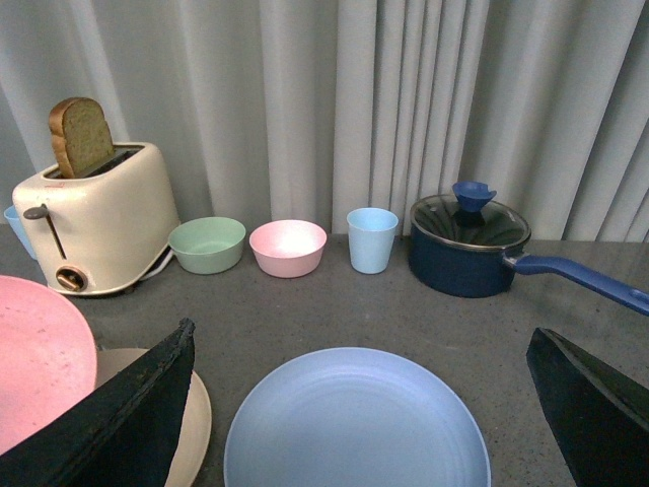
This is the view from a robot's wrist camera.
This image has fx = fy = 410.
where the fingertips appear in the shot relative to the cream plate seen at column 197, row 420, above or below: above
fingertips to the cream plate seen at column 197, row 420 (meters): left by 0.127, down by 0.254, forward by 0.165
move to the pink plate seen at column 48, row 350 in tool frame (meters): left by 0.227, down by 0.158, forward by 0.156
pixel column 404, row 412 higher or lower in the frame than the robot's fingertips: lower
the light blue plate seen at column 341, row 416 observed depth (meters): 0.393
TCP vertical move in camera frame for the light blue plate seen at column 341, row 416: down
